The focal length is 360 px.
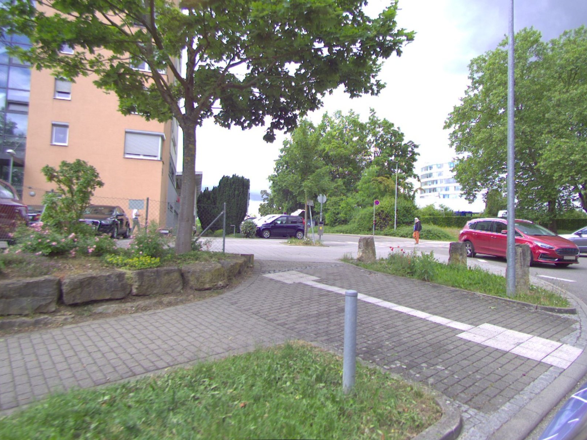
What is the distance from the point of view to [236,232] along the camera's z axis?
25433 mm

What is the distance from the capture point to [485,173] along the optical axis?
1435 inches

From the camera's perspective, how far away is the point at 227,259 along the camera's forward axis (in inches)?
293

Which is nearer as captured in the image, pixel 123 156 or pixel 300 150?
pixel 300 150

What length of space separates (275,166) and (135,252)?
48.5 meters

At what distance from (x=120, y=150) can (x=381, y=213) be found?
71.7ft

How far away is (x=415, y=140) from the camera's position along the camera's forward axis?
4515 cm

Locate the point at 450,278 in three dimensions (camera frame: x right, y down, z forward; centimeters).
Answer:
(324, 116, 754)

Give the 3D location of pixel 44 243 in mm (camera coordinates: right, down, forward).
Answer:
(-3953, 358, 5763)

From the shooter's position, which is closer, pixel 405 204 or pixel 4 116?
pixel 4 116

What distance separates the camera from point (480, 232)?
1501 cm

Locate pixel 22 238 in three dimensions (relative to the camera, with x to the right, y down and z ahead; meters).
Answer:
(-4.27, 0.29, 5.72)

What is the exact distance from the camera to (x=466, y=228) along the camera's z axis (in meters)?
16.0

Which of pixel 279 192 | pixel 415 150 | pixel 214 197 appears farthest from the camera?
pixel 279 192

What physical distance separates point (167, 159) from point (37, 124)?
845 cm

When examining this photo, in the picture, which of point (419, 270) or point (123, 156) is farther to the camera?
point (123, 156)

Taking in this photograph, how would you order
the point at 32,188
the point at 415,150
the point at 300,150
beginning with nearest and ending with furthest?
the point at 32,188, the point at 300,150, the point at 415,150

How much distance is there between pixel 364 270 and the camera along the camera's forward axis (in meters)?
8.45

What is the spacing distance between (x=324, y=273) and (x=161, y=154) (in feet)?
64.6

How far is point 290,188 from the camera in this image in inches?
764

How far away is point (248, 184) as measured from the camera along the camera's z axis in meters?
25.1

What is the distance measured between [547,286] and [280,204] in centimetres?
5589

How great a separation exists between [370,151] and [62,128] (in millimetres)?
31760
